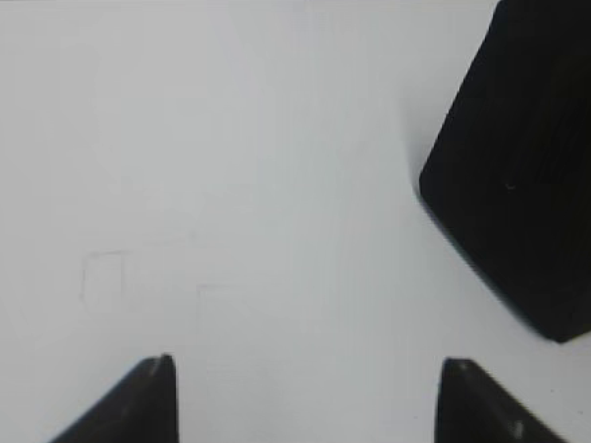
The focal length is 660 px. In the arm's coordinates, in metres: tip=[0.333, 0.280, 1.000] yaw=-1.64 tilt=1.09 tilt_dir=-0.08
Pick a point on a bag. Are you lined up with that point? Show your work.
Bag: at (575, 155)
Going straight down, the gripper lands: below the image
Error right in the image ≈ 0.136 m
Error up in the image ≈ 0.192 m
Image right, in the arm's axes = (cos(yaw), sin(yaw)) = (cos(-1.64), sin(-1.64)) = (-0.069, -0.998)
Image up, in the arm's axes = (-sin(yaw), cos(yaw)) = (0.998, -0.069)
Move = error right × image right + error up × image up = 0.136 × (-0.069, -0.998) + 0.192 × (0.998, -0.069) = (0.182, -0.149) m
Goal = tip + move = (0.333, 0.280) + (0.182, -0.149) = (0.515, 0.131) m
Length of the move = √(0.182² + (-0.149)²) = 0.235 m
Lined up (within 0.02 m)? 0.235 ≥ 0.02, so no
